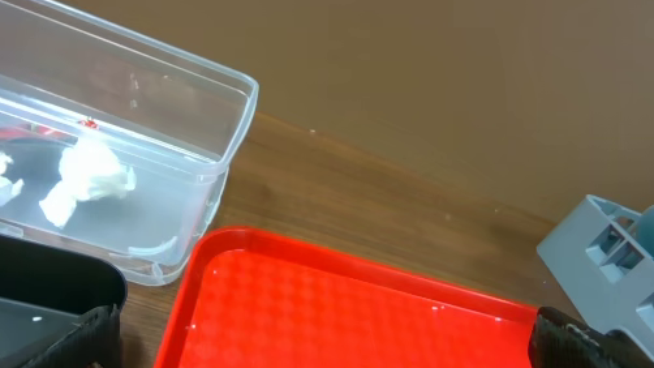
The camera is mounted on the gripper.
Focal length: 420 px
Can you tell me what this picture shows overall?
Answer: A red textured tray sits on a wooden surface near a clear plastic bin holding crumpled white items, a black container, and a grey-blue plastic object with square openings.
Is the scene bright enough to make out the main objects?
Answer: Yes, the light is good enough to see the main objects clearly.
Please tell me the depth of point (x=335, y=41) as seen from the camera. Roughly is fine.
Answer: 57 cm
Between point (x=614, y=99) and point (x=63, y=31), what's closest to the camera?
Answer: point (x=63, y=31)
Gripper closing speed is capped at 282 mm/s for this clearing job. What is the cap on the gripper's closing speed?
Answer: 282 mm/s
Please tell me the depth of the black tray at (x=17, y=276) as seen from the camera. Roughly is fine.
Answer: 24 cm
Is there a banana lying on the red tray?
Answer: No, there is no banana on the red tray.
